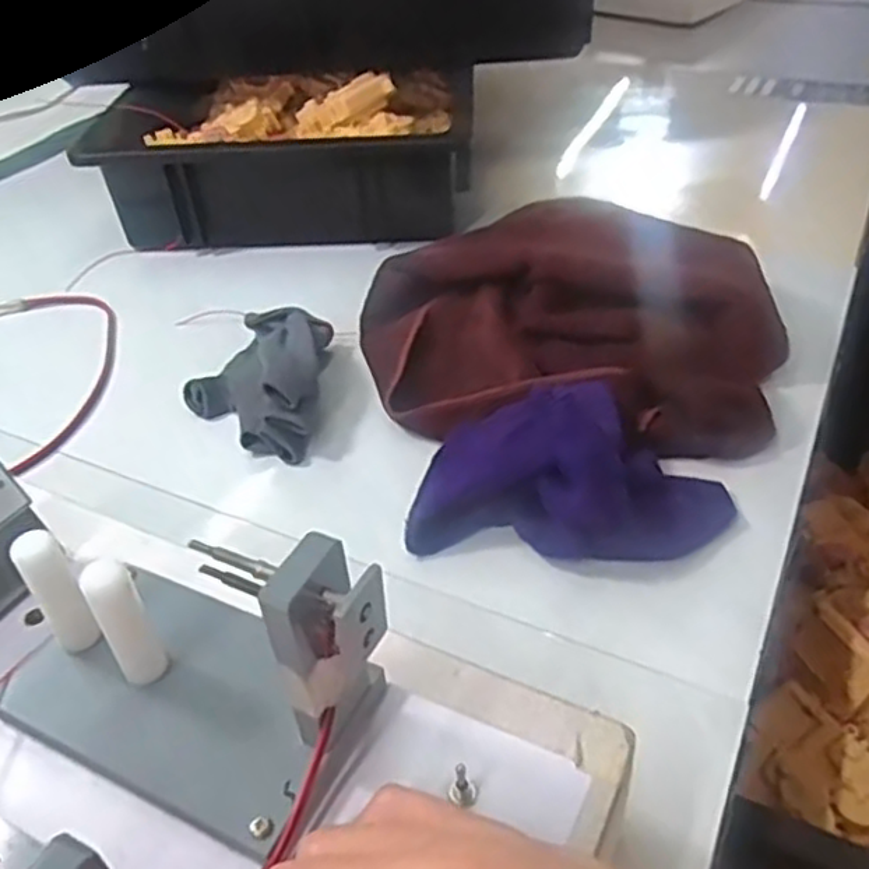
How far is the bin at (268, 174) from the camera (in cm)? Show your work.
Opposite edges: (69, 161), (470, 138)
Real size ≈ 35.2 cm
Size in the image = √((470 − 69)² + (161 − 138)²) = 402 px
Focal length ≈ 830 px
Depth = focal length × real size ÷ size in the image = 830 × 35.2 ÷ 402 = 72.7 cm
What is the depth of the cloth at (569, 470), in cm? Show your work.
Opposite edges: (411, 505), (735, 505)
Real size ≈ 16.7 cm
Size in the image = 735 − 411 = 324 px
Depth = focal length × real size ÷ size in the image = 830 × 16.7 ÷ 324 = 42.8 cm
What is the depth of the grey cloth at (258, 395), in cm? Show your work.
Opposite edges: (295, 307), (245, 450)
Real size ≈ 9.4 cm
Size in the image = √((295 − 245)² + (450 − 307)²) = 151 px
Depth = focal length × real size ÷ size in the image = 830 × 9.4 ÷ 151 = 51.7 cm
